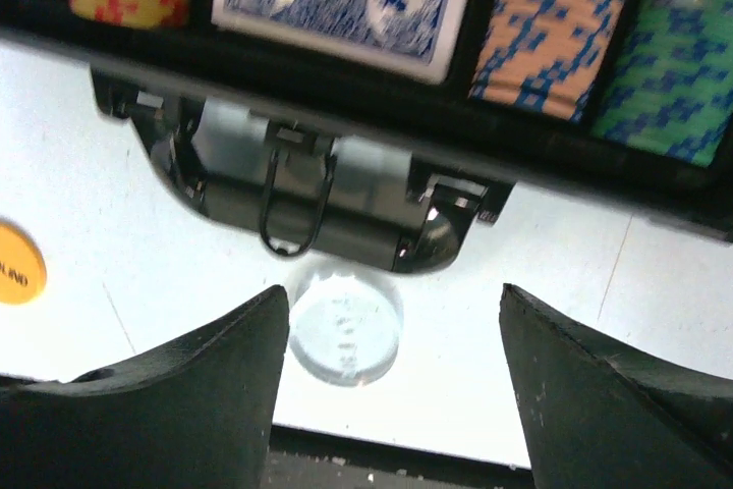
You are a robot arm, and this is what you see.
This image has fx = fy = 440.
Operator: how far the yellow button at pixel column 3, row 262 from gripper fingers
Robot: The gap is 23.7 centimeters.
